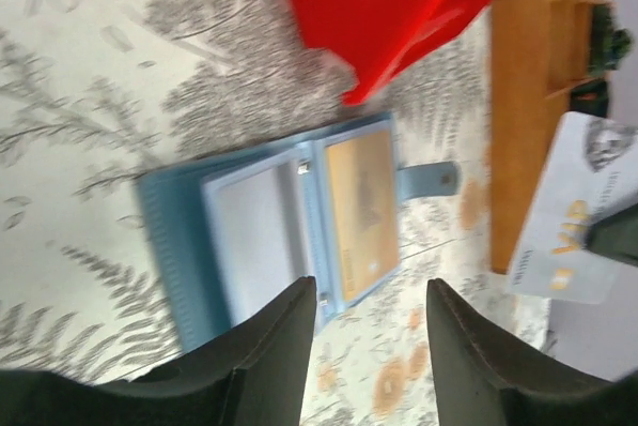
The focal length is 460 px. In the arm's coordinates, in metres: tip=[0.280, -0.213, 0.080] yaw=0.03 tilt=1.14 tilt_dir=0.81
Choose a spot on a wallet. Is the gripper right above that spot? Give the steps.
Wallet: at (274, 212)
Where the gripper would land: (251, 260)
Gap right in the image: about 0.017 m
Gap up in the image: about 0.018 m
Image right, in the arm's axes = (cos(yaw), sin(yaw)) = (cos(0.03), sin(0.03)) = (1.000, 0.030)
Image up, in the arm's axes = (-sin(yaw), cos(yaw)) = (-0.030, 1.000)
Move = gap right * image right + gap up * image up = 0.017 * (1.000, 0.030) + 0.018 * (-0.030, 1.000) = (0.016, 0.019) m
Goal = tip + move = (0.280, -0.213) + (0.016, 0.019) = (0.296, -0.194) m
Length of the move = sqrt(0.016^2 + 0.019^2) = 0.025 m
Lined up (within 0.02 m)? 0.025 >= 0.02, so no
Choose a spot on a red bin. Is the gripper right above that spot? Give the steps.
Red bin: at (377, 13)
Where the gripper would land: (251, 260)
Gap right in the image: about 0.038 m
Gap up in the image: about 0.095 m
Image right, in the arm's axes = (cos(yaw), sin(yaw)) = (cos(0.03), sin(0.03)) = (1.000, 0.030)
Image up, in the arm's axes = (-sin(yaw), cos(yaw)) = (-0.030, 1.000)
Move = gap right * image right + gap up * image up = 0.038 * (1.000, 0.030) + 0.095 * (-0.030, 1.000) = (0.035, 0.096) m
Goal = tip + move = (0.280, -0.213) + (0.035, 0.096) = (0.315, -0.117) m
Length of the move = sqrt(0.035^2 + 0.096^2) = 0.102 m
Lined up (within 0.02 m)? 0.102 >= 0.02, so no
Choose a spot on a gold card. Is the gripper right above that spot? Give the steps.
Gold card: at (358, 157)
Where the gripper would land: (251, 260)
Gap right in the image: about 0.079 m
Gap up in the image: about 0.038 m
Image right, in the arm's axes = (cos(yaw), sin(yaw)) = (cos(0.03), sin(0.03)) = (1.000, 0.030)
Image up, in the arm's axes = (-sin(yaw), cos(yaw)) = (-0.030, 1.000)
Move = gap right * image right + gap up * image up = 0.079 * (1.000, 0.030) + 0.038 * (-0.030, 1.000) = (0.078, 0.040) m
Goal = tip + move = (0.280, -0.213) + (0.078, 0.040) = (0.358, -0.173) m
Length of the move = sqrt(0.078^2 + 0.040^2) = 0.088 m
Lined up (within 0.02 m)? 0.088 >= 0.02, so no
